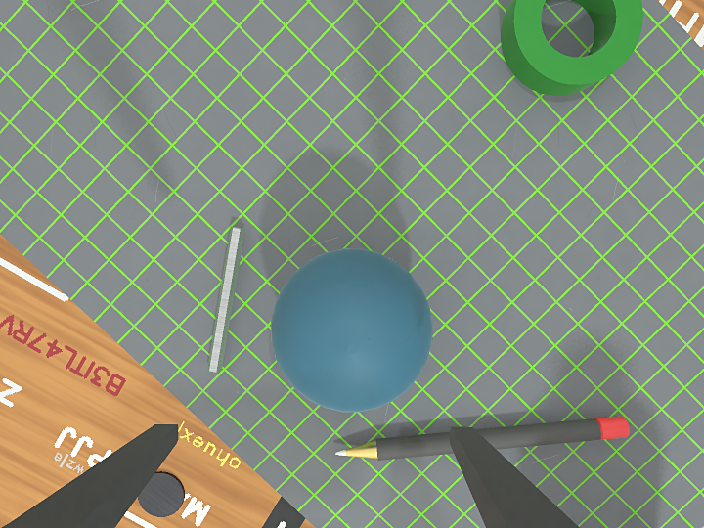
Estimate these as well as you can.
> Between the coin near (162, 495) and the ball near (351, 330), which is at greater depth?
the coin
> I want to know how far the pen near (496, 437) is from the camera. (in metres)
0.238 m
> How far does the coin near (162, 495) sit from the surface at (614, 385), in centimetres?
23.0 cm
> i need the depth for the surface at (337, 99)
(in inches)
9.2 in
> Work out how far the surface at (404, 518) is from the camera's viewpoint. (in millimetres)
251 mm
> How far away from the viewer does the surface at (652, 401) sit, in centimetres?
24.7 cm
